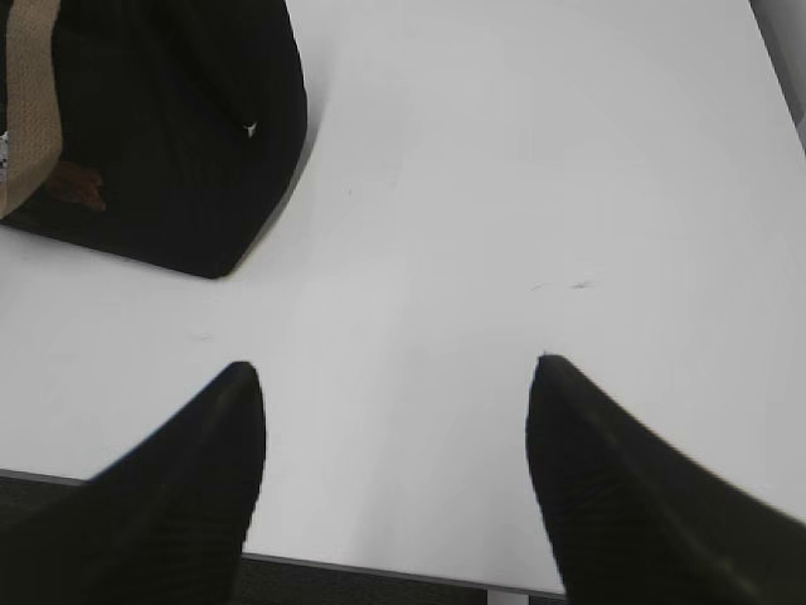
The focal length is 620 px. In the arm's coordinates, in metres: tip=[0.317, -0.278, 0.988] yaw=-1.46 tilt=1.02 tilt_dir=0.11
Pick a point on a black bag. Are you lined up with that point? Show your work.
Black bag: at (121, 182)
Where the gripper would land, going straight down: (390, 585)
Gap right in the picture ≈ -0.146 m
Gap up in the picture ≈ 0.189 m
Picture right, in the arm's axes = (cos(yaw), sin(yaw)) = (cos(-1.46), sin(-1.46)) = (0.111, -0.994)
Picture up, in the arm's axes = (-sin(yaw), cos(yaw)) = (0.994, 0.111)
Move = gap right × picture right + gap up × picture up = -0.146 × (0.111, -0.994) + 0.189 × (0.994, 0.111) = (0.172, 0.166) m
Target = tip + move = (0.317, -0.278) + (0.172, 0.166) = (0.489, -0.112) m
Distance to move = √(0.172² + 0.166²) = 0.239 m
Lined up (within 0.02 m)? 0.239 ≥ 0.02, so no
